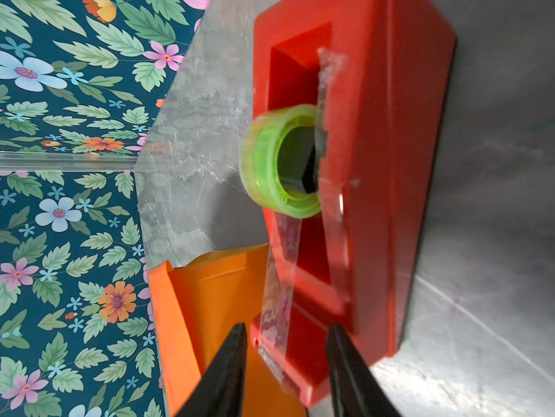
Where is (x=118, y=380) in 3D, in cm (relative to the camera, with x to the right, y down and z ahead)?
(-43.6, 44.2, 66.3)

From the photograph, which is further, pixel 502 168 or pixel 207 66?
pixel 207 66

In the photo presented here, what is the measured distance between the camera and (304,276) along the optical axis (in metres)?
0.109

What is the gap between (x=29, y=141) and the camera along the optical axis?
1.773 ft

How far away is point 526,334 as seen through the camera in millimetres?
89

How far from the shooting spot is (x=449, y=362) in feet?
0.363

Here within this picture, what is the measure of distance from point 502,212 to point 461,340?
5.8 cm

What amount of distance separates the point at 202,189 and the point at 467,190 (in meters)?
0.288

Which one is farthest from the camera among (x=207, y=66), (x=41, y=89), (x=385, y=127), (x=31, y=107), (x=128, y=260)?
(x=128, y=260)

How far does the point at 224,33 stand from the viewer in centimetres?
23.8

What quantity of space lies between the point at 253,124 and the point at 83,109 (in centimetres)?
54.5

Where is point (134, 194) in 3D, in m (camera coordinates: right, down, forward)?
(-0.456, -0.044, 0.753)

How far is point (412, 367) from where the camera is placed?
0.124 m

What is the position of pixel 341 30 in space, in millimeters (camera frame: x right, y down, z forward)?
(19, -48, 65)

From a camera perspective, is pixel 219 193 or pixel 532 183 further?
pixel 219 193

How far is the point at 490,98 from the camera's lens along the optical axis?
89mm

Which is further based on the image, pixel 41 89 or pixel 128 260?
pixel 128 260

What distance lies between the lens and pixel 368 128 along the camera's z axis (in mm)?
70

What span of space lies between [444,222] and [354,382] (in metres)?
0.081

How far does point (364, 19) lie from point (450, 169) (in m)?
0.075

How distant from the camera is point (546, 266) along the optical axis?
8.2cm

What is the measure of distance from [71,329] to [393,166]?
0.842 m

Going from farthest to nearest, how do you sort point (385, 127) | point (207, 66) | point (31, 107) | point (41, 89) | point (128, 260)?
point (128, 260) → point (31, 107) → point (41, 89) → point (207, 66) → point (385, 127)
